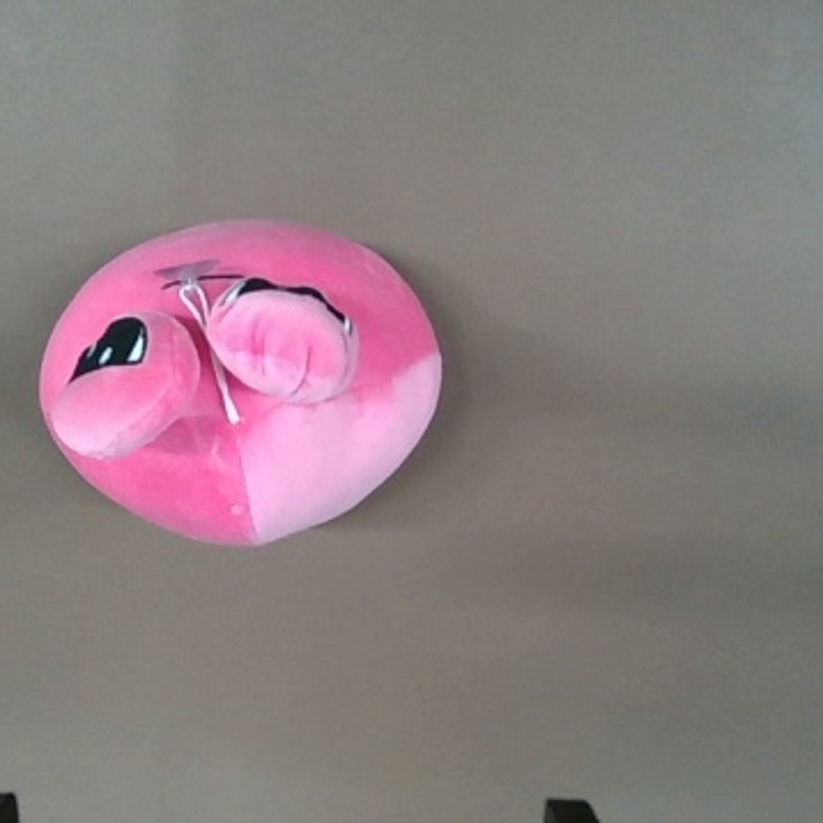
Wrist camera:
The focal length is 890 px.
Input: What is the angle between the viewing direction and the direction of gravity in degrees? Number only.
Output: 14
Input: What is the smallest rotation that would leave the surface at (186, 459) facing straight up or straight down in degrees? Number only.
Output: 23
